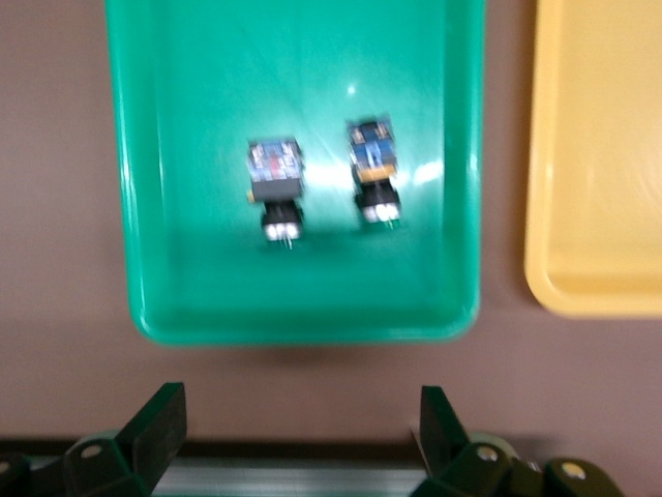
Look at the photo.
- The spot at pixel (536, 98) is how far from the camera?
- About 267 mm.
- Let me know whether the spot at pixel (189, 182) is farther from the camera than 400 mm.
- No.
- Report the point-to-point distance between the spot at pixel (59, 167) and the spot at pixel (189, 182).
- About 100 mm.
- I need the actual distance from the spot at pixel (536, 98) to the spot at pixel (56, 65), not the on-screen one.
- About 342 mm.
